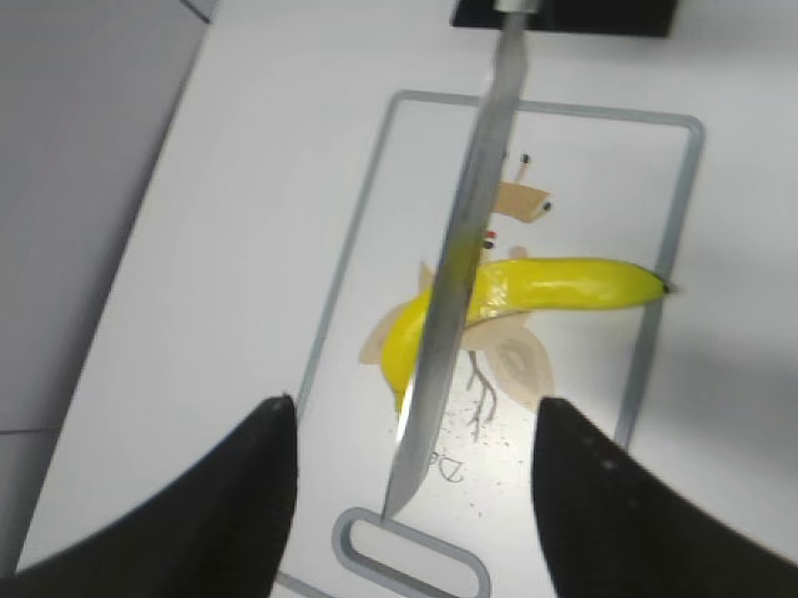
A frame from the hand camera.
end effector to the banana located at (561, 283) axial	24 cm
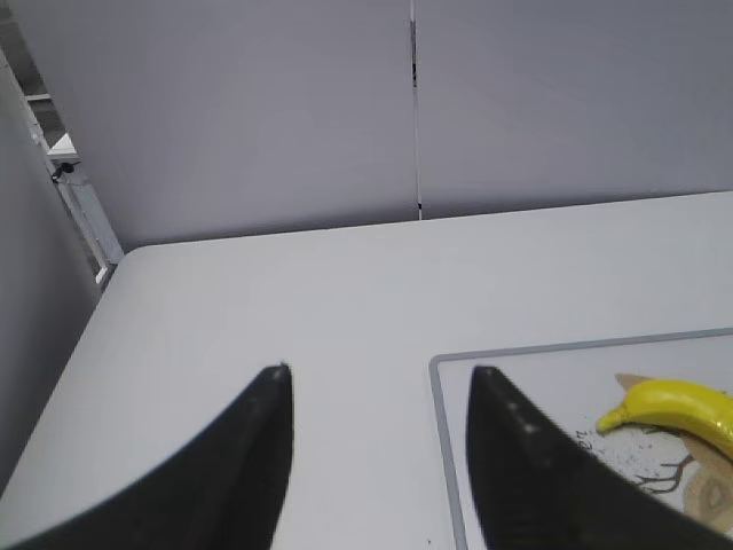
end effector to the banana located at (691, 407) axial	26 cm
